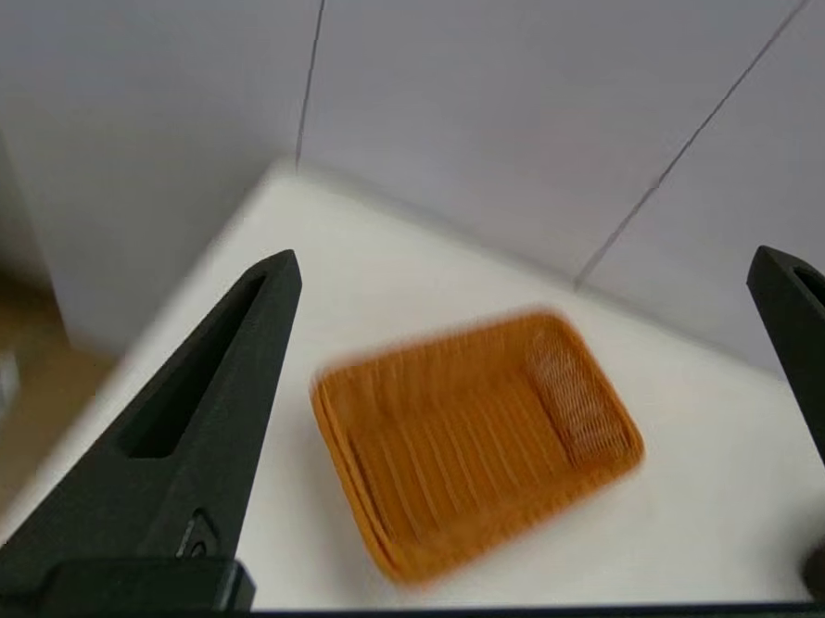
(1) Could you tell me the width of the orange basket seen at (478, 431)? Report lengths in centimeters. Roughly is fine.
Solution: ~19 cm
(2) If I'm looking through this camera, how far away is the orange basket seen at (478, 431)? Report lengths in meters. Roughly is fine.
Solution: ~0.63 m
